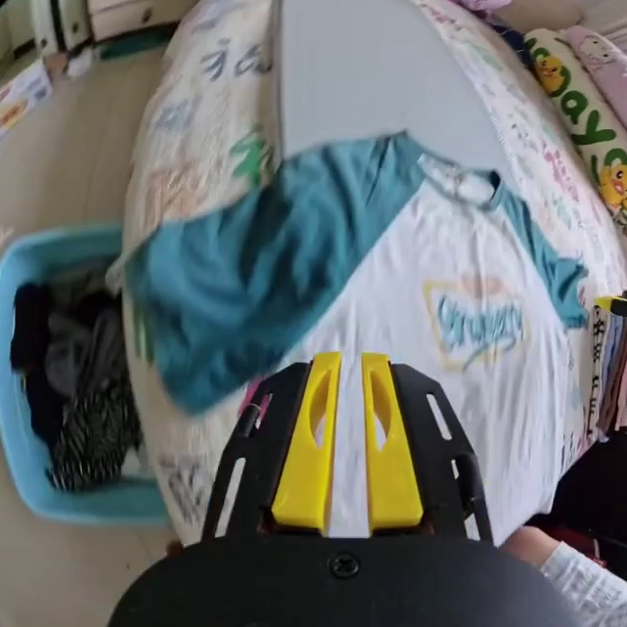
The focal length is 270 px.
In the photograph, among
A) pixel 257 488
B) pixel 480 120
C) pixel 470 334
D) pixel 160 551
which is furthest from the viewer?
pixel 160 551

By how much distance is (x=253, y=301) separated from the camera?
0.783ft

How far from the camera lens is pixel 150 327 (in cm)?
22.2

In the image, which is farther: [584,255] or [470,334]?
[584,255]

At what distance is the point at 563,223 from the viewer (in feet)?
1.448

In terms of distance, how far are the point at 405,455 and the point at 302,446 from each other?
30 mm

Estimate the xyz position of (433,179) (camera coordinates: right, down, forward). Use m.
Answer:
(0.147, -0.177, 0.310)

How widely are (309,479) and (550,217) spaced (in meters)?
0.655

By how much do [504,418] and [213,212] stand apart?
0.408 meters

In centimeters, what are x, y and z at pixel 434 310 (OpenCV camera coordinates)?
(12.9, -0.5, 27.4)

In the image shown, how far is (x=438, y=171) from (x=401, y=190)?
0.084 m

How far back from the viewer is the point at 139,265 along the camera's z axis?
22.2 cm

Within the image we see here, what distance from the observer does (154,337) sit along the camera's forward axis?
0.723 ft

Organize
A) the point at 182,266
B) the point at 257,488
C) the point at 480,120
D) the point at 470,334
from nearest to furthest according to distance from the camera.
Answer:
the point at 257,488, the point at 182,266, the point at 470,334, the point at 480,120

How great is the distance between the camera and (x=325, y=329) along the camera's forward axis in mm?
239

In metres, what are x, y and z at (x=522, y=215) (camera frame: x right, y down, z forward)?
(0.334, -0.174, 0.353)

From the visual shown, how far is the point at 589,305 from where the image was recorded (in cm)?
43.3

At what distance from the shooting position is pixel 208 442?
0.688 feet

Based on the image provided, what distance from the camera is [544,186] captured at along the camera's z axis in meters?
0.437

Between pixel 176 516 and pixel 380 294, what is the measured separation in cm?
29.7

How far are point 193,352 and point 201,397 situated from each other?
0.125 feet

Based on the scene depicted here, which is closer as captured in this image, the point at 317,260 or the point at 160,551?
the point at 317,260
